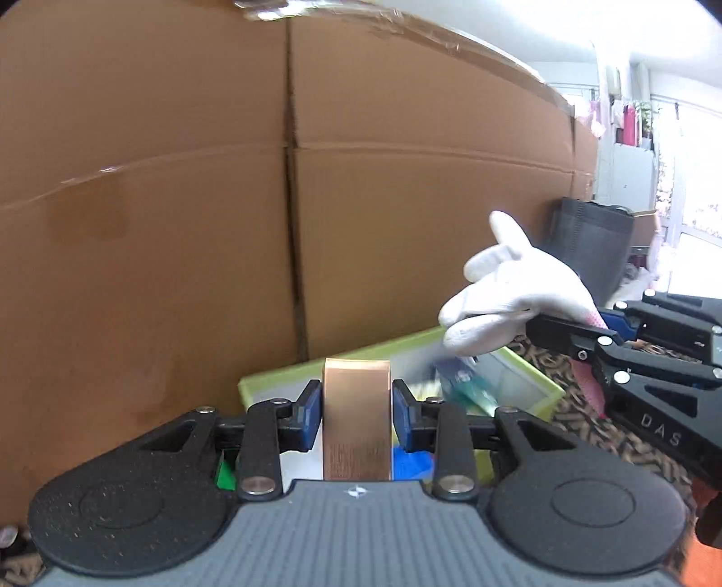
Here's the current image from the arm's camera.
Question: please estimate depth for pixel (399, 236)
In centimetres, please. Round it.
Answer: Around 36 cm.

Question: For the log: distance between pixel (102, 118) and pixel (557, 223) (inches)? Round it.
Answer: About 27 in.

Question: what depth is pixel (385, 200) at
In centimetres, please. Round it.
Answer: That's 33 cm.

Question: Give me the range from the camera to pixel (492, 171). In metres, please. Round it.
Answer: Its depth is about 0.43 m.

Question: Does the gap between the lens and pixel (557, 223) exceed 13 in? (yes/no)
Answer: yes

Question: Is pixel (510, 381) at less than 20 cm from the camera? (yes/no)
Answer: no

